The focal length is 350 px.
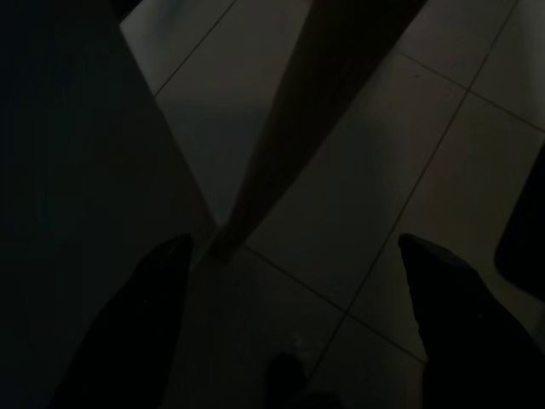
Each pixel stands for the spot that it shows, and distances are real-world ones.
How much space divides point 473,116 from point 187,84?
689mm

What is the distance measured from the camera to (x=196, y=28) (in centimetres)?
86.9

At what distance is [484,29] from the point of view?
901 millimetres

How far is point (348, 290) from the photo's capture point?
2.234 ft

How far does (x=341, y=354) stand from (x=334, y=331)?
0.139 feet

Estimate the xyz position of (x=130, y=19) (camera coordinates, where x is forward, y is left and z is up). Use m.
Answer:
(0.871, 0.365, 0.467)

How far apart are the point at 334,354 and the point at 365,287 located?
13.9 cm

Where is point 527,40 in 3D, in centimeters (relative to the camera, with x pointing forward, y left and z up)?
(89.3, -65.1, 42.3)

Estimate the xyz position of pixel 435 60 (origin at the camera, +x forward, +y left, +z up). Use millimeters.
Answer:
(861, -399, 357)

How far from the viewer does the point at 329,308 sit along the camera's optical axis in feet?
2.212

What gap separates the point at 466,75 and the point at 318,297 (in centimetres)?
65.8

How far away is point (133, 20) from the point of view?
2.851 ft

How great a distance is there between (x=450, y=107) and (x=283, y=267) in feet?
1.867

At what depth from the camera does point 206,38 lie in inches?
33.95

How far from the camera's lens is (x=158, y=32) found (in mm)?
861

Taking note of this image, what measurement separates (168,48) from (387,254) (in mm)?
705

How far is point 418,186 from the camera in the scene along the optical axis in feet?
2.540

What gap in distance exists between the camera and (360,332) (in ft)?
2.165
